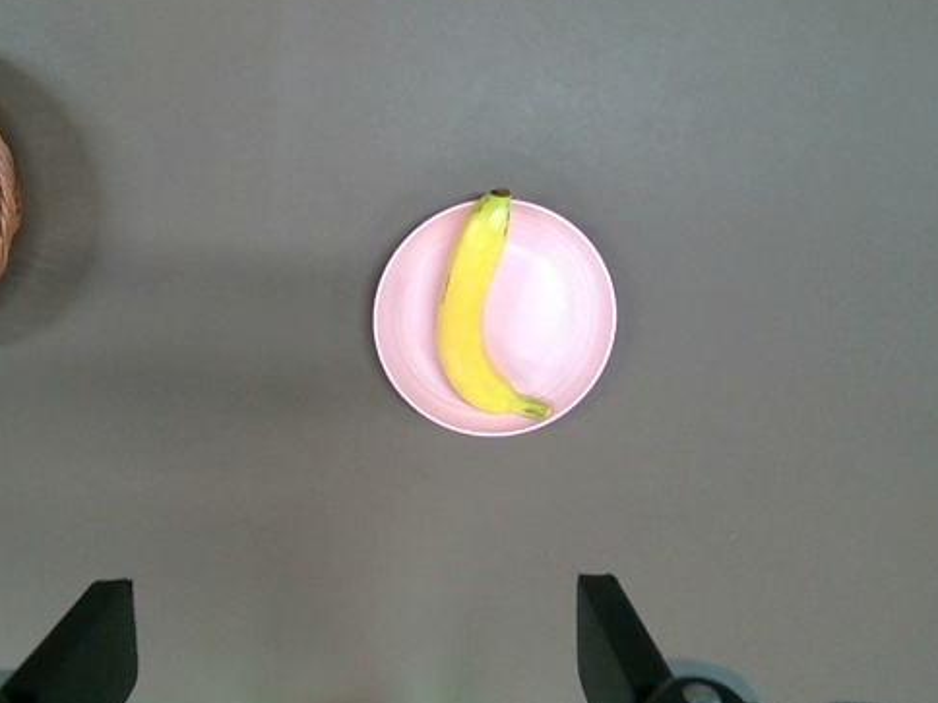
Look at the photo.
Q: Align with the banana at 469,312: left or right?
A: right
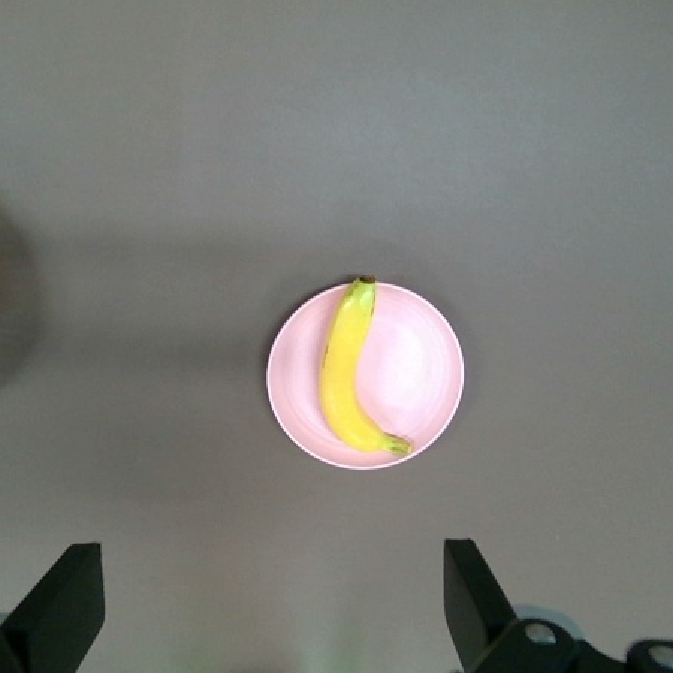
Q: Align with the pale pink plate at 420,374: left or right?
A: right
